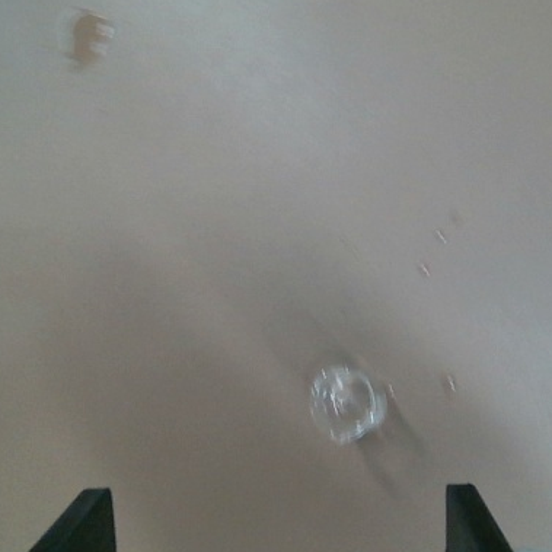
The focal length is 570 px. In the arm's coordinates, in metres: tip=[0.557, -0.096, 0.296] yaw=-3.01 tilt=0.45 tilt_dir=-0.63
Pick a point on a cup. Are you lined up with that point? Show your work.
Cup: at (345, 404)
Where the gripper would land: (429, 429)
Gap right in the picture ≈ -0.068 m
Gap up in the picture ≈ 0.020 m
Picture right, in the arm's axes = (cos(yaw), sin(yaw)) = (cos(-3.01), sin(-3.01)) = (-0.991, -0.131)
Picture up, in the arm's axes = (-sin(yaw), cos(yaw)) = (0.131, -0.991)
Move = gap right × picture right + gap up × picture up = -0.068 × (-0.991, -0.131) + 0.020 × (0.131, -0.991) = (0.070, -0.011) m
Goal = tip + move = (0.557, -0.096) + (0.070, -0.011) = (0.627, -0.107) m
Distance to move = √(0.070² + (-0.011)²) = 0.071 m
Lined up (within 0.02 m)? 0.071 ≥ 0.02, so no
